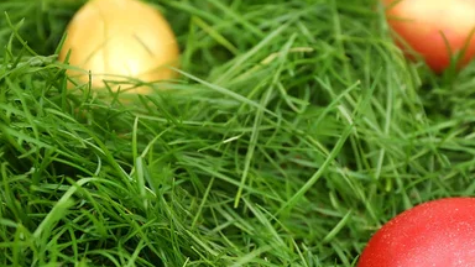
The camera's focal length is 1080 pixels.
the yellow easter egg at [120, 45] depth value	38.6 cm
